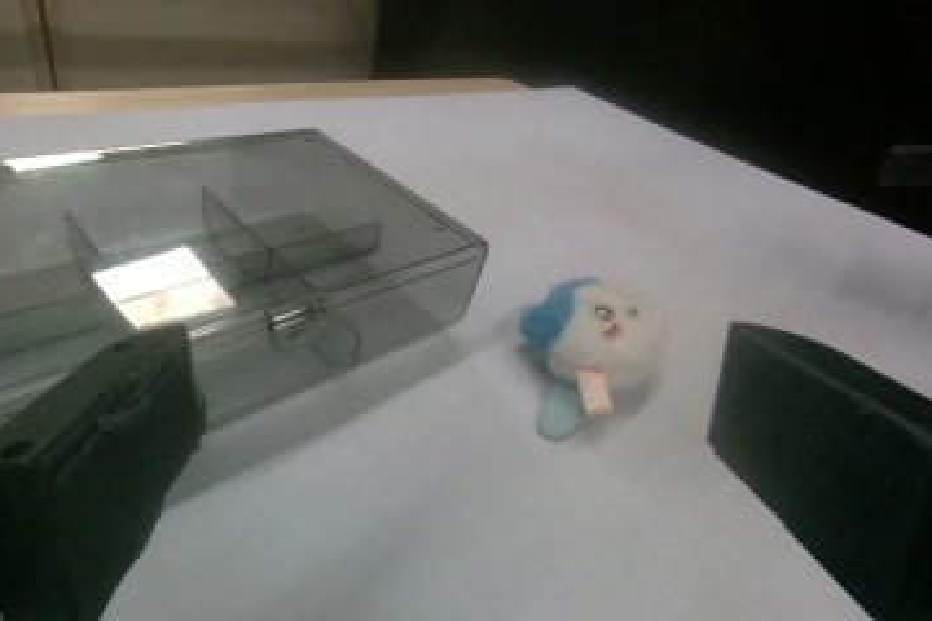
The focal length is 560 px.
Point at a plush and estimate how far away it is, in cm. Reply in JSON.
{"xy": [594, 329], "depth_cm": 22.3}
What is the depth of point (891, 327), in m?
0.35
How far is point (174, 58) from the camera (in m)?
1.44
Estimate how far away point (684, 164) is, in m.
0.54
